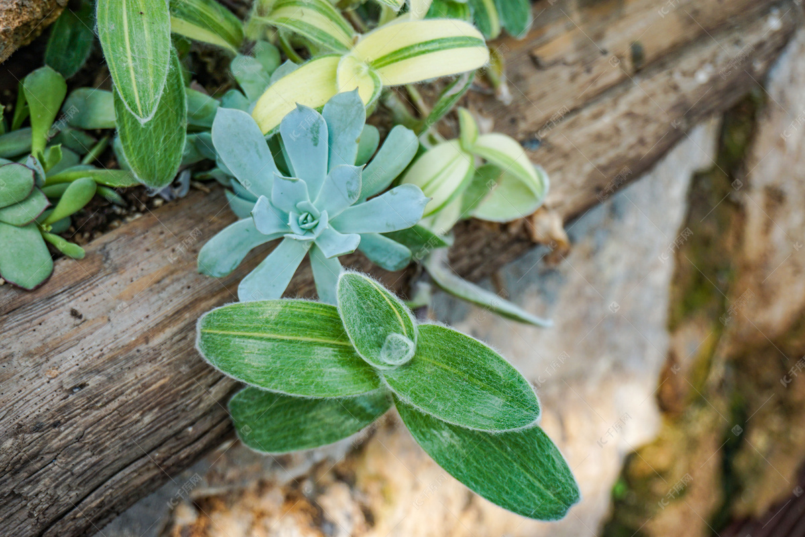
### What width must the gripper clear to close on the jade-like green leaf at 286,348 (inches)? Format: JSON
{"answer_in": 1.1}

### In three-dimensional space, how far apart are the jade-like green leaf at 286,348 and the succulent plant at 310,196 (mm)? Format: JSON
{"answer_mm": 50}

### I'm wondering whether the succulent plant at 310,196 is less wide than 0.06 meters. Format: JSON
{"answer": false}

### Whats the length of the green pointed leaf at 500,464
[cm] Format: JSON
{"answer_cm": 6.6}

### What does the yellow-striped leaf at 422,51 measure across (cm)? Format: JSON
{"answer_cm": 2.0}

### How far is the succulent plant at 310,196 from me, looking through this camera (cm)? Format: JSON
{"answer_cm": 19.9}

